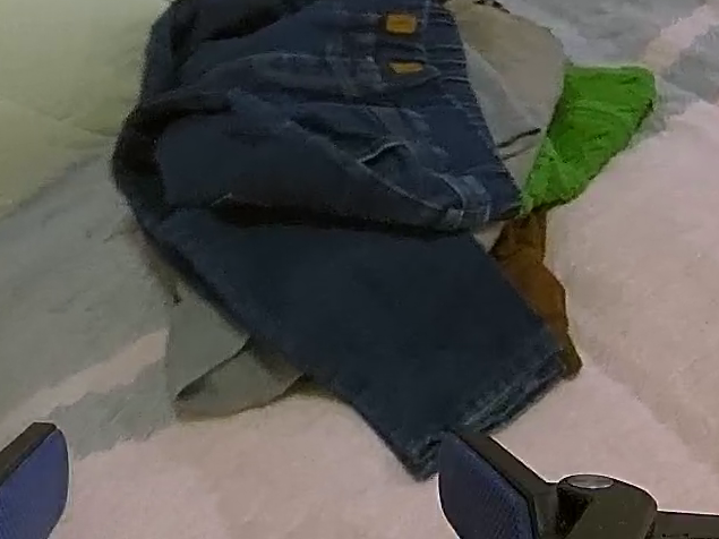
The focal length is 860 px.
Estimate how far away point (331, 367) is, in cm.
58.0
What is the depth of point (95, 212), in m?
0.837
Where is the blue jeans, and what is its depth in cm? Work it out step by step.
Location: (309, 157)
Opposite edges: (190, 279), (499, 161)
Size in pixels = √((499 - 190)² + (279 - 161)²) = 331 px
Real size ≈ 24.0 cm
Distance from the camera = focal length · real size / size in pixels = 860 · 24.0 / 331 = 62.4 cm
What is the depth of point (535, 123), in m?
0.654
